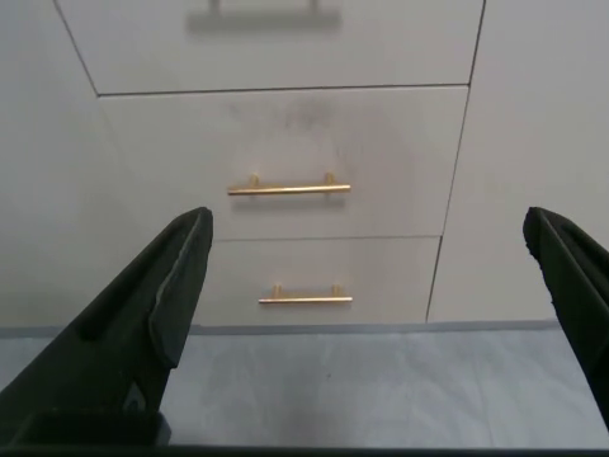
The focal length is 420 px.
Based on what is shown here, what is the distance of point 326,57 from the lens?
1.312 feet

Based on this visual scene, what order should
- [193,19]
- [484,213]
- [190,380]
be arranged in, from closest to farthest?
[193,19] → [484,213] → [190,380]

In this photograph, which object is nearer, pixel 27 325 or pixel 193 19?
pixel 193 19

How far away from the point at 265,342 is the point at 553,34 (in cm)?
63.2

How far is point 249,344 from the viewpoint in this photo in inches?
30.04

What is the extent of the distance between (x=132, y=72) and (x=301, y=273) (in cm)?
35.2

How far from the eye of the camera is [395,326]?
74.7 cm

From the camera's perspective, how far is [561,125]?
43.3 cm

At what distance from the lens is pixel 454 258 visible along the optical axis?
60.0 cm

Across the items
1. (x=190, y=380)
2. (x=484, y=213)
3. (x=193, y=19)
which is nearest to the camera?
(x=193, y=19)

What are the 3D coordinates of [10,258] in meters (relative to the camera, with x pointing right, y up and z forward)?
(-0.442, -0.045, 0.662)

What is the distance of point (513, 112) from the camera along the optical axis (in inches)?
16.76

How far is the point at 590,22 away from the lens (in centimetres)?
35.5

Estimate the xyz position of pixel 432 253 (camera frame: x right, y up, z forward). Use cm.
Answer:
(18.7, -3.6, 59.2)

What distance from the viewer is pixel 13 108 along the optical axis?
18.60 inches

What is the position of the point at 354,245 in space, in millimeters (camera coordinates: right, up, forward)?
(73, -24, 590)

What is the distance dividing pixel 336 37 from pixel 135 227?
0.382 m

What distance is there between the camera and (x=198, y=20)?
38.5cm

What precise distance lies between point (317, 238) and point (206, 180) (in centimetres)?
16.9

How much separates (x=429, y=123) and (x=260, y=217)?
0.250 m

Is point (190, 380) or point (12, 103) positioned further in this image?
point (190, 380)

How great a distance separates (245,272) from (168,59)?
13.07 inches
